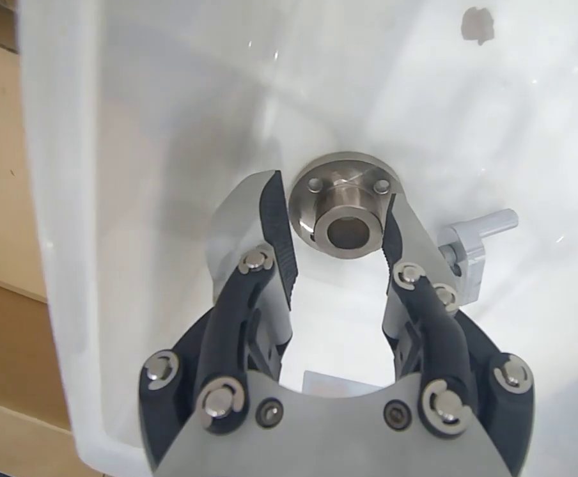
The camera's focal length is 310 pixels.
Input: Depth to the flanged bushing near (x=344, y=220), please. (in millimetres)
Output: I'd say 127 millimetres.
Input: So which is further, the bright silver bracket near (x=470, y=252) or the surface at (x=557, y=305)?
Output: The more distant is the surface at (x=557, y=305).
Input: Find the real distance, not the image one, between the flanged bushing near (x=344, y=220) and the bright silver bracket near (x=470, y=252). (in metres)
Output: Best guess: 0.059 metres.
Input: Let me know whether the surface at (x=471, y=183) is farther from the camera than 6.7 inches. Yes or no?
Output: No.
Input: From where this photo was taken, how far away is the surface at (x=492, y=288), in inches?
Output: That's 6.7 inches.
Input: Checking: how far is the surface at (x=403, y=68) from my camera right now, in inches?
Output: Depth: 4.1 inches.
